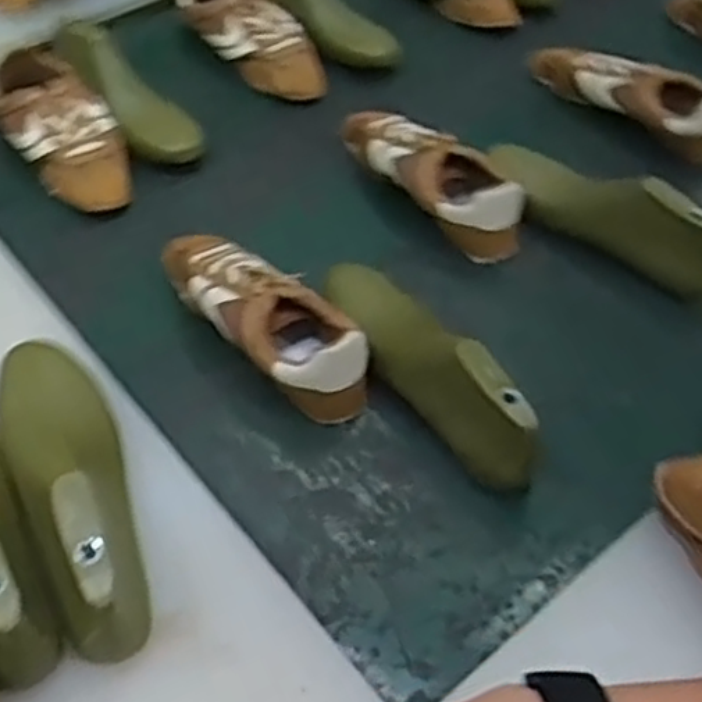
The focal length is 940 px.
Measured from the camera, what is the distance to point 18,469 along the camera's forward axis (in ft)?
2.100

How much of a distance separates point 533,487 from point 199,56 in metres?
0.681

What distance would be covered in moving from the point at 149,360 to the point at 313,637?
0.304 meters

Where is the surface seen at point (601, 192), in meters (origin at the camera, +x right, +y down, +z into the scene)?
(0.245, -0.157, 0.941)

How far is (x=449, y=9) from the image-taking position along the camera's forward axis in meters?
1.262

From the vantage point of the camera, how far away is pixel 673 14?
135.0 cm

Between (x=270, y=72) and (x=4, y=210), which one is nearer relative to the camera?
(x=4, y=210)

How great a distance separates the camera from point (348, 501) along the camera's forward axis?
764 mm

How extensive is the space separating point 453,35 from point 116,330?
658mm

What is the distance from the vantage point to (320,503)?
2.504 feet

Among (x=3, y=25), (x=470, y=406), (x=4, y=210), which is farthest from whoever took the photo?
(x=3, y=25)

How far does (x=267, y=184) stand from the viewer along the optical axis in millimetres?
964

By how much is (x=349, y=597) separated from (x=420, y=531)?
2.97 inches

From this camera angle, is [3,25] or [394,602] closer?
[394,602]

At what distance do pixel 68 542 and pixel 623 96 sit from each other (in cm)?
82.5

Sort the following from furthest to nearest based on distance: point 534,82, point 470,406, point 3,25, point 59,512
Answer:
point 534,82
point 3,25
point 470,406
point 59,512

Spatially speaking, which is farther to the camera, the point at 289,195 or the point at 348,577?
the point at 289,195

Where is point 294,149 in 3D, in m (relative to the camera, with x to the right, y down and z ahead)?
(-0.063, -0.225, 1.028)

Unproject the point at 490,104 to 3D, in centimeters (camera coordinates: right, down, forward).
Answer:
(17.0, -30.2, 114.6)

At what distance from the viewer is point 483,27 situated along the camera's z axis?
1227mm

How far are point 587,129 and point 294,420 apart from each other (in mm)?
541

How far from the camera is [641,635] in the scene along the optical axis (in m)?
0.786

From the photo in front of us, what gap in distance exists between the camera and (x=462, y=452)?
0.777 metres
